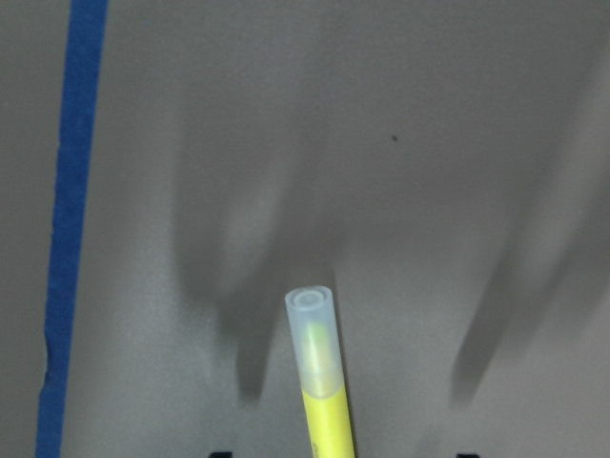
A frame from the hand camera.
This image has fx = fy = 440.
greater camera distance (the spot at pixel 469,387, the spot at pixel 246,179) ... The spot at pixel 469,387.
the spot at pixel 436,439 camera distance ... 18cm.
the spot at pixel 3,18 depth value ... 12cm.
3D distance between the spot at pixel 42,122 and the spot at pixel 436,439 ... 18cm.
